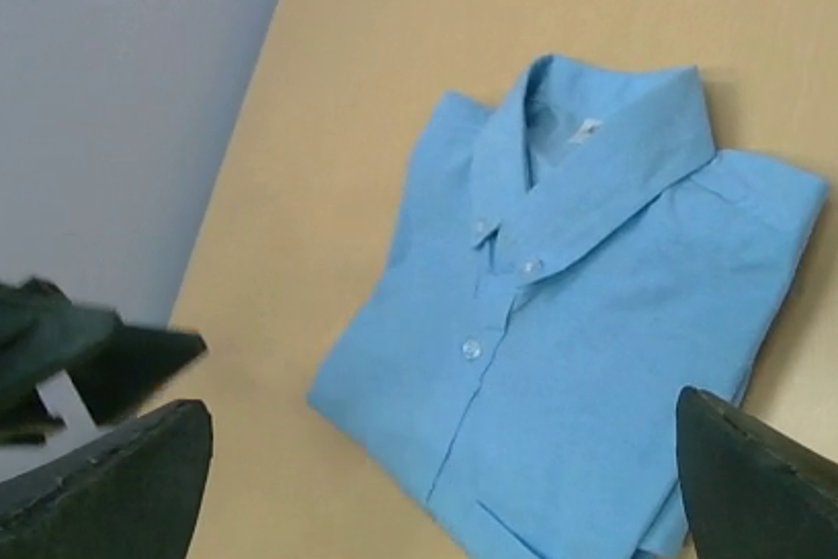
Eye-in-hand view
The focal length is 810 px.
The approach depth from the fingertips to the blue cloth near (591, 265) is about 18.5 cm.
With the gripper as reference, the blue cloth near (591, 265) sits to the right.
